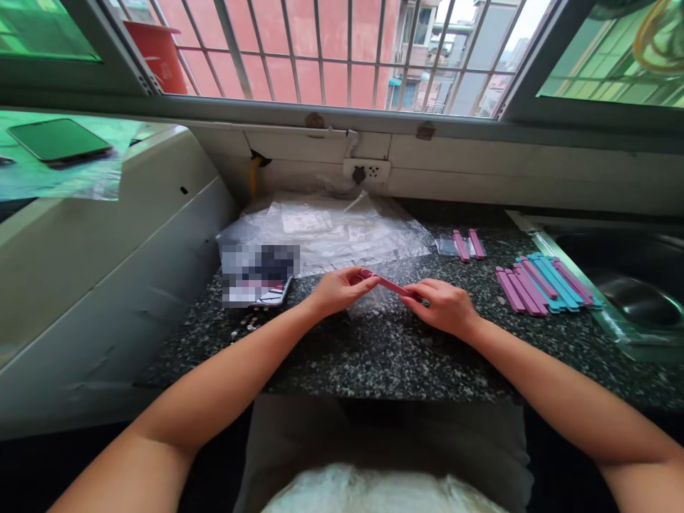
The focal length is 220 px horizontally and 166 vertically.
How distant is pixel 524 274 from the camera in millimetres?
397

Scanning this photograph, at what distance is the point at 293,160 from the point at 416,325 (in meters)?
0.626

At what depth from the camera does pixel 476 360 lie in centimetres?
29.5

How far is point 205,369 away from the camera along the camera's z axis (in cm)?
25.6

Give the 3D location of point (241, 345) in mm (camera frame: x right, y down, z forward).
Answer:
(-112, 135, 270)

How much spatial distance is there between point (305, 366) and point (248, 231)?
1.192 feet

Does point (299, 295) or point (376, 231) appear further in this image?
point (376, 231)

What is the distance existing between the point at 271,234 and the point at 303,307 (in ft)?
0.868

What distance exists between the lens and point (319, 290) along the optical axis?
305mm

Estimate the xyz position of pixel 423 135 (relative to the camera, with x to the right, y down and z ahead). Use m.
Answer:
(0.182, -0.357, 0.480)

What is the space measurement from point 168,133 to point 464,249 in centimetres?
60.2

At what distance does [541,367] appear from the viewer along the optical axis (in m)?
0.230

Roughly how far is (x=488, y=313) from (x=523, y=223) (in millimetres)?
383

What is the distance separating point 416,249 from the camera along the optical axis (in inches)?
18.27

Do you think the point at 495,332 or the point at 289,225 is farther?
the point at 289,225

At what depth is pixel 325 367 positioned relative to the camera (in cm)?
30.0

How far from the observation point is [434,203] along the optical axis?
62.7 centimetres

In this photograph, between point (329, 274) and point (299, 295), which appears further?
point (299, 295)

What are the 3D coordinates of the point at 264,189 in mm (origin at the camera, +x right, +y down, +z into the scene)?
(-203, -237, 622)

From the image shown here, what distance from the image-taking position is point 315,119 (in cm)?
48.3

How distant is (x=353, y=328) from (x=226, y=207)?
0.480 meters
